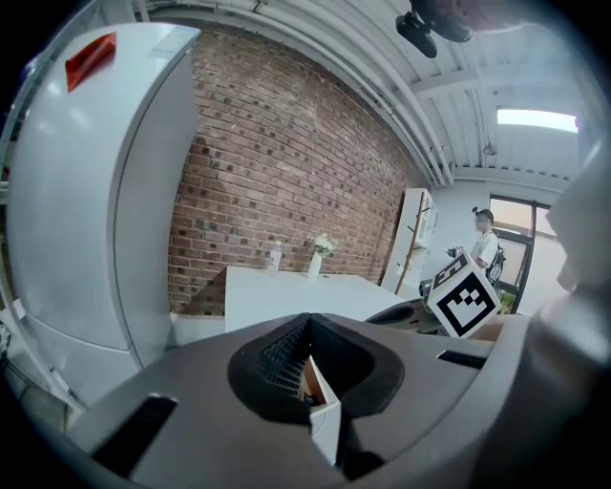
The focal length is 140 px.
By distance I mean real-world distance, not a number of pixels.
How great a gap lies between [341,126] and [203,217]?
3.970ft

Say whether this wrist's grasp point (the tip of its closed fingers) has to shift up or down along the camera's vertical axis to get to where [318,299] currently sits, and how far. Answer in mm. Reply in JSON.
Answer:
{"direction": "down", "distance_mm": 242}

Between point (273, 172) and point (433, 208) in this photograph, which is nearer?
point (273, 172)

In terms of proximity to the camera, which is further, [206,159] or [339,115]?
[339,115]

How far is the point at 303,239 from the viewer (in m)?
1.05

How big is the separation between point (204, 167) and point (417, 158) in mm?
2537

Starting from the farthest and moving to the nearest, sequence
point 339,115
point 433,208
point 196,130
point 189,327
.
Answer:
point 433,208
point 339,115
point 189,327
point 196,130

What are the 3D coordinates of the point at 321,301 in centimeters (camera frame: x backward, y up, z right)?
(-72.1, -29.9, 7.4)

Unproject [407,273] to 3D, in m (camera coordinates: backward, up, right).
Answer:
(-1.900, -0.446, 1.509)

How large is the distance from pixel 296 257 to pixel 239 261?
1.320 feet

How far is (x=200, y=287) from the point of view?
0.76 meters

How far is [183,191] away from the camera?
60.6 cm

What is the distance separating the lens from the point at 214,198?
2.293 ft

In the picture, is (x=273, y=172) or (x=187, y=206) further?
(x=273, y=172)

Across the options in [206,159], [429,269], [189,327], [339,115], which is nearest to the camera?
[206,159]

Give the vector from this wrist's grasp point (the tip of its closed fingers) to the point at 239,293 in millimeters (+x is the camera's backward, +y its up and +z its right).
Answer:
(-463, -162, -301)

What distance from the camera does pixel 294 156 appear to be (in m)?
0.86

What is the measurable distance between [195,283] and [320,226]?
0.94m

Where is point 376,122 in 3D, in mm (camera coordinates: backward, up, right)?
(-1150, 1264, 723)

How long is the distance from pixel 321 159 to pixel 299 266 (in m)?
0.82

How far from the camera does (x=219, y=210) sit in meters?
0.73

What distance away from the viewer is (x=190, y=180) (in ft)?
2.00

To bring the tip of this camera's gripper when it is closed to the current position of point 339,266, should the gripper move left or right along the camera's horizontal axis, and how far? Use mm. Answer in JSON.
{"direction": "right", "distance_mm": 293}

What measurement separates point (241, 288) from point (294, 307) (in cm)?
26.1

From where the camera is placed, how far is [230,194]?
29.12 inches

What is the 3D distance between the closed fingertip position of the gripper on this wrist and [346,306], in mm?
704

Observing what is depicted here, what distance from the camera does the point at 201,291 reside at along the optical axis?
0.76 meters
